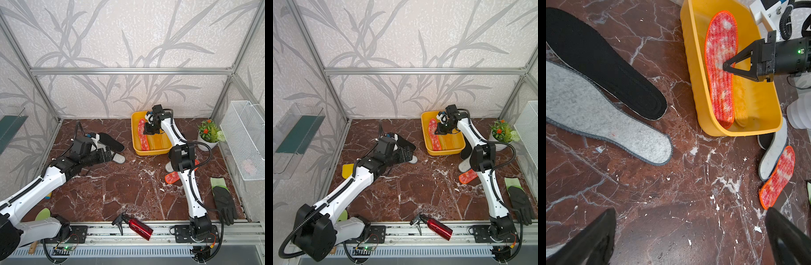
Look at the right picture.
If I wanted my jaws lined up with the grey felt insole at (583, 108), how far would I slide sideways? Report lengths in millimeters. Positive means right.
-165

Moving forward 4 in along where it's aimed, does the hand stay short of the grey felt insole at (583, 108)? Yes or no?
Yes.

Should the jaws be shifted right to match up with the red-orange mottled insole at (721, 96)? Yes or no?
Yes.

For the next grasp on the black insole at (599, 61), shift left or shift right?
left

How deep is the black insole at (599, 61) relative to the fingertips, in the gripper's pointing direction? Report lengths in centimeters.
21.5

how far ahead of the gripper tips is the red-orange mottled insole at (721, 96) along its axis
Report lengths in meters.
0.280

